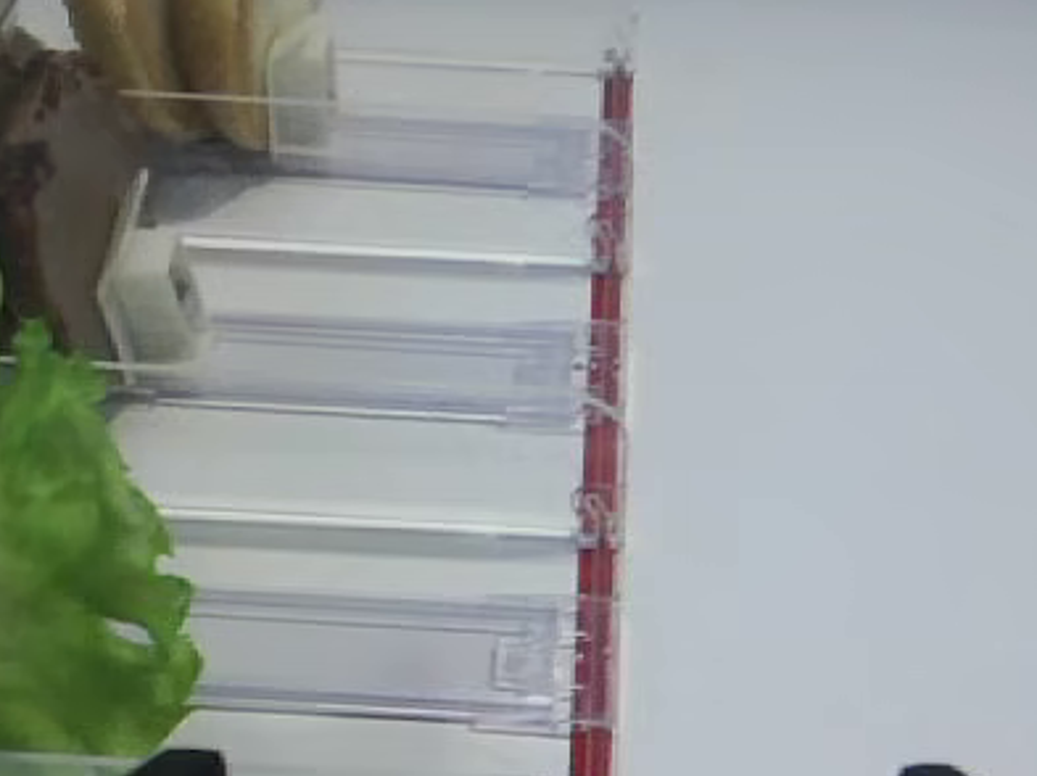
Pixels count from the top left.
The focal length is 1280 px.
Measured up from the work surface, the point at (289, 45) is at 5 centimeters.
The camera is 29 centimeters above the work surface.
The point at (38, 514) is 7 centimeters above the work surface.
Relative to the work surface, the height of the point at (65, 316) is 5 centimeters.
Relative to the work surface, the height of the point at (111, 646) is 6 centimeters.
